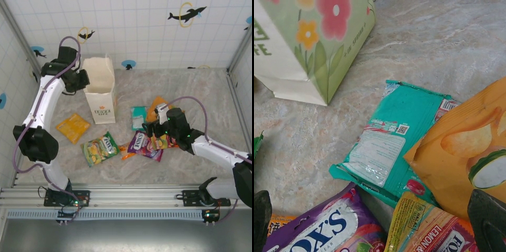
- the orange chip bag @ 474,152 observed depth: 18.1 centimetres
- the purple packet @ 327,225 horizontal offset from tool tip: 3.8 centimetres left
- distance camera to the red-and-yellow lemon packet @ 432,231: 15.6 centimetres
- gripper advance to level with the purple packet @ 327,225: 5.8 centimetres
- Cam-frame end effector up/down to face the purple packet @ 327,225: down
